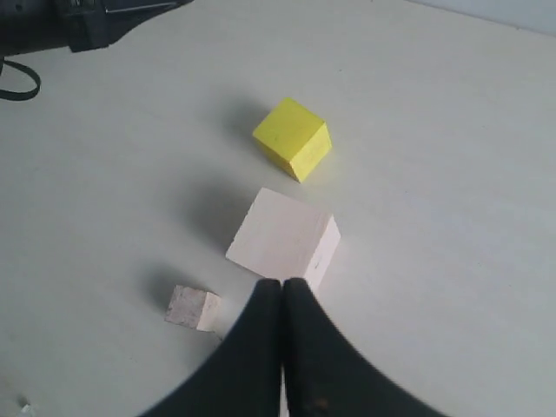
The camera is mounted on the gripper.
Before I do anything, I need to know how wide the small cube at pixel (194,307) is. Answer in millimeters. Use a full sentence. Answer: The width of the small cube at pixel (194,307) is 38 millimeters.
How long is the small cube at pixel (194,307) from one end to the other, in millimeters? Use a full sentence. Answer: Lengthwise, the small cube at pixel (194,307) comes in at around 54 millimeters.
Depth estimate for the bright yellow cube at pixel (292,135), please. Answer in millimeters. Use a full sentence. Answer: From the lens, the bright yellow cube at pixel (292,135) is about 472 millimeters away.
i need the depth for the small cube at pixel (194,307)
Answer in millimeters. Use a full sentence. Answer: From the viewpoint of this photo, the small cube at pixel (194,307) is 451 millimeters away.
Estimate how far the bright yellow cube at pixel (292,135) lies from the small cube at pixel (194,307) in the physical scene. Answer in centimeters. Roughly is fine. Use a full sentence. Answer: Between the small cube at pixel (194,307) and the bright yellow cube at pixel (292,135), the distance is 21 centimeters.
